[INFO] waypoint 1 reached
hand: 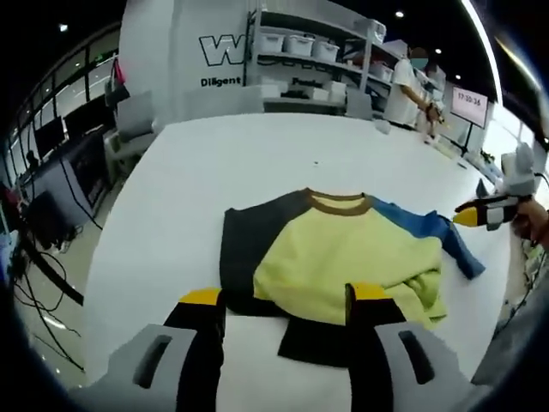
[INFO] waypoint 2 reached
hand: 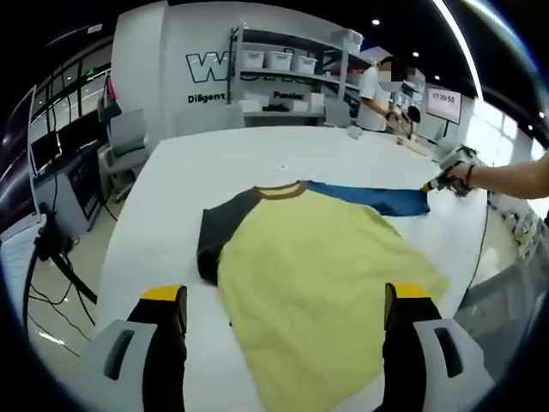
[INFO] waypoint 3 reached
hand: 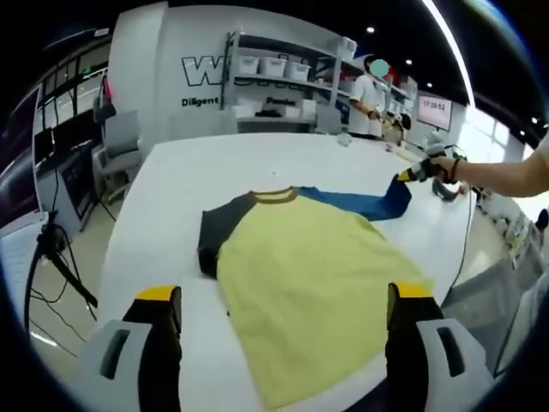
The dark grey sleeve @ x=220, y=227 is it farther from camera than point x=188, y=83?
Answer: no
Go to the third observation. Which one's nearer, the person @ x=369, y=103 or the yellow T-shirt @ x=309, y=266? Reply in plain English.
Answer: Of the person @ x=369, y=103 and the yellow T-shirt @ x=309, y=266, the shallower in depth is the yellow T-shirt.
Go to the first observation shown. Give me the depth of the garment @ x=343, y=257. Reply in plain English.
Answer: The garment @ x=343, y=257 has a depth from the camera of 222 mm.
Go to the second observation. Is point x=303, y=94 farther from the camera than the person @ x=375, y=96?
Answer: yes
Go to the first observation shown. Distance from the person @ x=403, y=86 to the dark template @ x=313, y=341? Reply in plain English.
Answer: The dark template @ x=313, y=341 and the person @ x=403, y=86 sit about 1696 mm from each other.
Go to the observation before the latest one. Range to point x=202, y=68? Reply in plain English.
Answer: From the lens, point x=202, y=68 is about 1797 mm away.
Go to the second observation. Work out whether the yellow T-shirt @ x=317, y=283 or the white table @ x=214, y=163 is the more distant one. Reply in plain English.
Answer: Between the yellow T-shirt @ x=317, y=283 and the white table @ x=214, y=163, the one lying at greater depth is the white table.
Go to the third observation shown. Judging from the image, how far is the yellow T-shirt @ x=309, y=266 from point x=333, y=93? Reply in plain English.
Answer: The Euclidean distance from the yellow T-shirt @ x=309, y=266 to point x=333, y=93 measures 2748 mm.
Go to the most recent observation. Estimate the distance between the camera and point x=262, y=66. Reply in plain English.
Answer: Along the camera's viewing axis, point x=262, y=66 is 1760 mm out.
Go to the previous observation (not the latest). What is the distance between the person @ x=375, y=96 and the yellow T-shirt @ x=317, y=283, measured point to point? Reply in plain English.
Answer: The vector from the person @ x=375, y=96 to the yellow T-shirt @ x=317, y=283 has a length of 1687 mm.
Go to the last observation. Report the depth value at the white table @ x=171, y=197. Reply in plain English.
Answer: The distance from the camera to the white table @ x=171, y=197 comes out to 419 mm.
